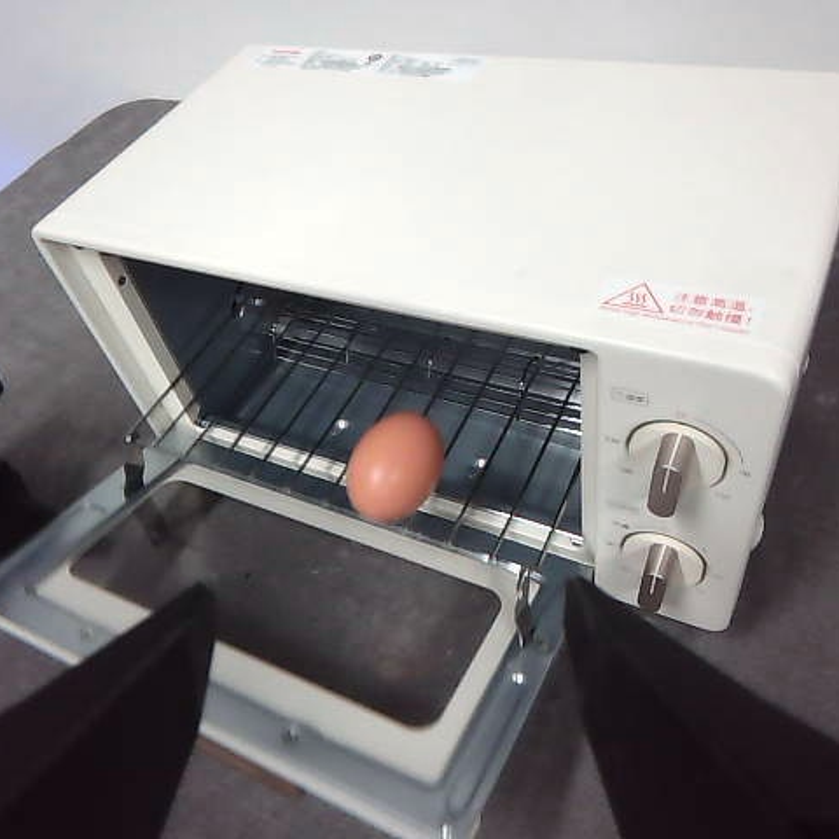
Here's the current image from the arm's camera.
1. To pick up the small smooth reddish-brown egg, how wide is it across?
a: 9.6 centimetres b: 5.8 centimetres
b
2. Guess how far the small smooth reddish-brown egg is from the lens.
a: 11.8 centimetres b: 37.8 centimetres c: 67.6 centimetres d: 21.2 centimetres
b
